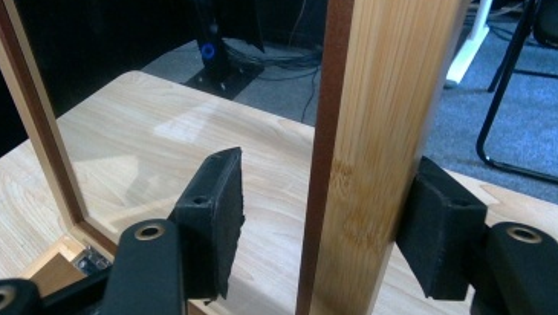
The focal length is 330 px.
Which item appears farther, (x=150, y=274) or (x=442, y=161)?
(x=442, y=161)

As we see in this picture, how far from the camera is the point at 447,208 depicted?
0.232ft

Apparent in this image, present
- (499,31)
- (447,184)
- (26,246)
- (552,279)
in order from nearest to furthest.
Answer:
(552,279), (447,184), (26,246), (499,31)

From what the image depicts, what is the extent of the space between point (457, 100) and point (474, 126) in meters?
0.143

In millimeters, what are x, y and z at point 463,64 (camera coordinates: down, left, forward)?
(-365, -731, 1303)

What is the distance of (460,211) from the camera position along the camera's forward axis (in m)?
0.070

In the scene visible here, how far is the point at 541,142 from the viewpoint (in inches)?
41.44

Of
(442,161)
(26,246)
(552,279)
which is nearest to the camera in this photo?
(552,279)

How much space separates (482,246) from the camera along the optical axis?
2.79 inches

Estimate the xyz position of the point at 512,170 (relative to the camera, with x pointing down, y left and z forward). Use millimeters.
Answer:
(40, -711, 998)

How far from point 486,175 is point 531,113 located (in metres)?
0.338

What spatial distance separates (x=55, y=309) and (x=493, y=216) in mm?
328

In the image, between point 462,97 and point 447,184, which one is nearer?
point 447,184

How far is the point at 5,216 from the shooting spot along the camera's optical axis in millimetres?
380

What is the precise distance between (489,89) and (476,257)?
1.424m

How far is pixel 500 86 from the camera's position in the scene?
3.008 ft

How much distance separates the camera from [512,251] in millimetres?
62

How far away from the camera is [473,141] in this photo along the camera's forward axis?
3.621ft

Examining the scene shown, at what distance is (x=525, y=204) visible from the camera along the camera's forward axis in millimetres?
295

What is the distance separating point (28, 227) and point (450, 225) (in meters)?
0.433

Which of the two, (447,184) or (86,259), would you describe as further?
(86,259)

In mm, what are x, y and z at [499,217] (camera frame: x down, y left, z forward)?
(53, -194, 289)
